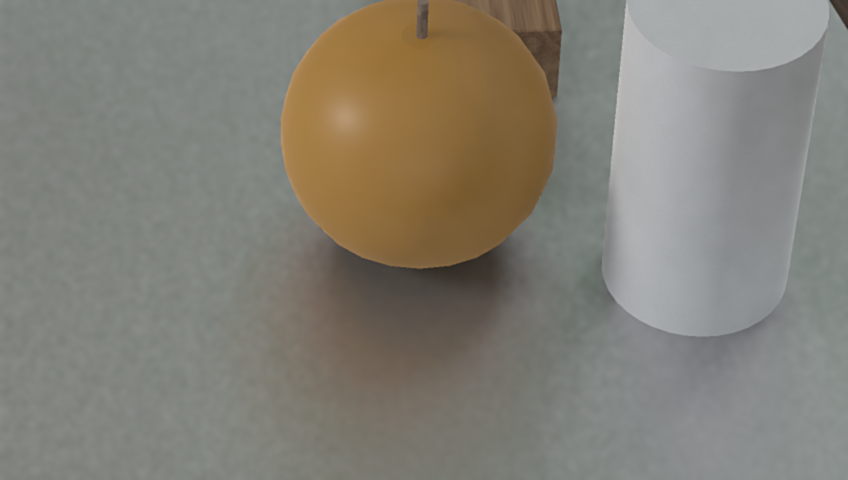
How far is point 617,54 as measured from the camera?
737 mm

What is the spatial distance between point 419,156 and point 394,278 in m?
0.048

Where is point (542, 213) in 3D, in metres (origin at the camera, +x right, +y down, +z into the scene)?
(0.028, -0.006, 0.695)

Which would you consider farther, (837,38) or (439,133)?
(837,38)

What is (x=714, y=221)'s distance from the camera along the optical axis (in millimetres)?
641

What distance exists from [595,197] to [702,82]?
9.1cm

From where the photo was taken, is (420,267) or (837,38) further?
(837,38)

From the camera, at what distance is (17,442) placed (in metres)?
0.639

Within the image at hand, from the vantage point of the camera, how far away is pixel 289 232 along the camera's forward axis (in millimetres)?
688

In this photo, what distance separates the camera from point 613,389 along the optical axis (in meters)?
0.654

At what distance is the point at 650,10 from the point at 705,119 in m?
0.026

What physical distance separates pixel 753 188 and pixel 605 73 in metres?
0.104

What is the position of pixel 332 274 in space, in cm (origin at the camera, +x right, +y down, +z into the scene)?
(-2.1, 0.8, 67.8)

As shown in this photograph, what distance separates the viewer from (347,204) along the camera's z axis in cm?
64.8

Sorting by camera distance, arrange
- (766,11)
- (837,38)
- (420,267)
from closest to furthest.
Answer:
(766,11) → (420,267) → (837,38)

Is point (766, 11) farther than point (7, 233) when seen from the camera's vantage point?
No

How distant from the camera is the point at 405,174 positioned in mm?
641

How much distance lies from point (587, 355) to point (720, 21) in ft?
0.289

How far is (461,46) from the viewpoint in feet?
2.128

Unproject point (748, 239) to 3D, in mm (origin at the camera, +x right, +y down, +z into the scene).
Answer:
(73, 0, 647)

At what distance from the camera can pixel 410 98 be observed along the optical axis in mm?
640

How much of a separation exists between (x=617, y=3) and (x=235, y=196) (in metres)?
0.121

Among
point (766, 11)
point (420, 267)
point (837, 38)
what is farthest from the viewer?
point (837, 38)
